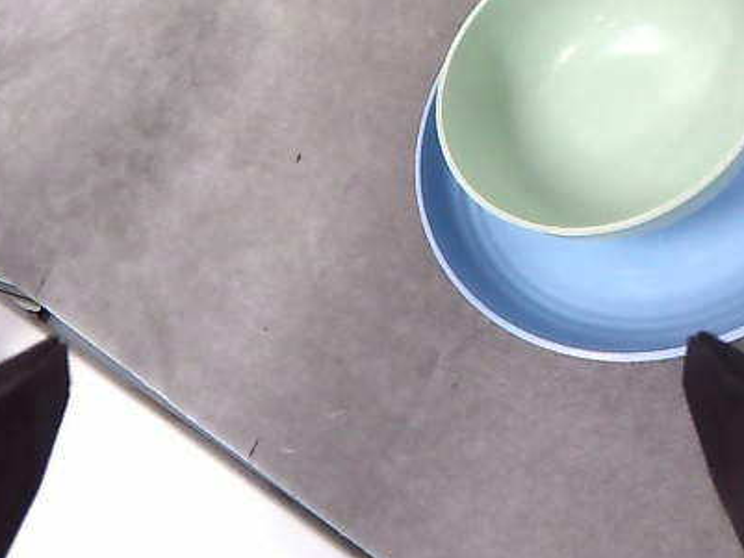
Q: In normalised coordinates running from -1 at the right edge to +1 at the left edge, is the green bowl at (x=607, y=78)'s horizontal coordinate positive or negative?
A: Negative.
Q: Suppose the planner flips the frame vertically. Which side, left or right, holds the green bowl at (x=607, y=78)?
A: Right.
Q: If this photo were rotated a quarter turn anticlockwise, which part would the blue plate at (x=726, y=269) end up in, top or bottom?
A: Top.
